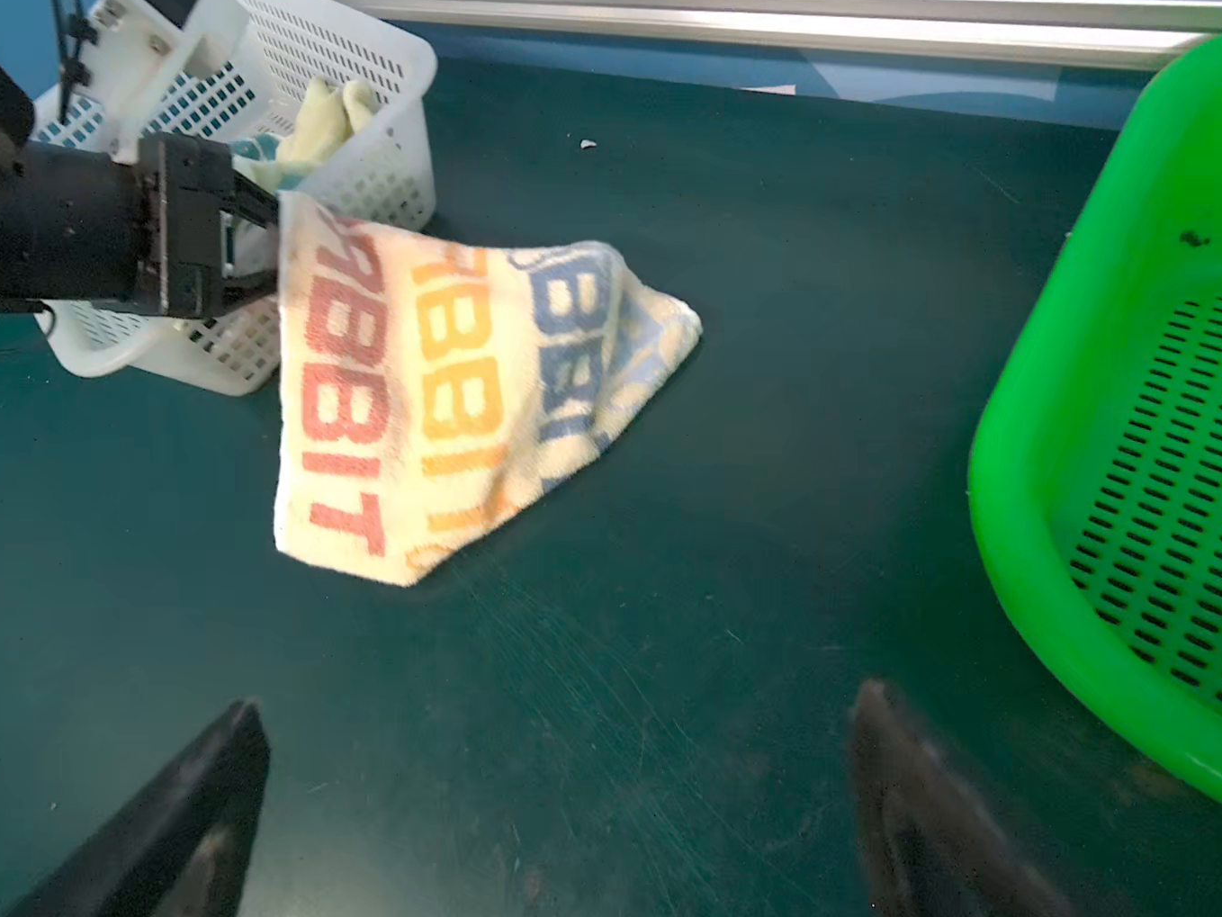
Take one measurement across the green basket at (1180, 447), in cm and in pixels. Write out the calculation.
True size: about 22.2 cm
Opposite edges: (1178, 61), (1178, 775)
Size in the image = 775 - 61 = 714 px
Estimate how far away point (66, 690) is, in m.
0.345
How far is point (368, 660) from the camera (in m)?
0.301
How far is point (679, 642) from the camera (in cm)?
26.4
